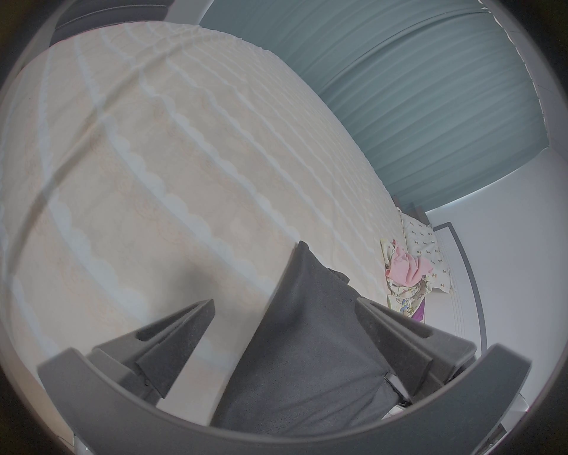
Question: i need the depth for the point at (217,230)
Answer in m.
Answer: 0.135 metres

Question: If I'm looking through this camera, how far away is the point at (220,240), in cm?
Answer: 13.4 centimetres

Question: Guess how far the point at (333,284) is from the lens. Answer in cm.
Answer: 19.4 centimetres

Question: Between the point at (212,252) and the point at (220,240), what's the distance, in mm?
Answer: 13 millimetres

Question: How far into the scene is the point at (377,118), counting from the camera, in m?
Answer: 1.046 metres

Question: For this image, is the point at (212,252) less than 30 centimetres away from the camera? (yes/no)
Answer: yes

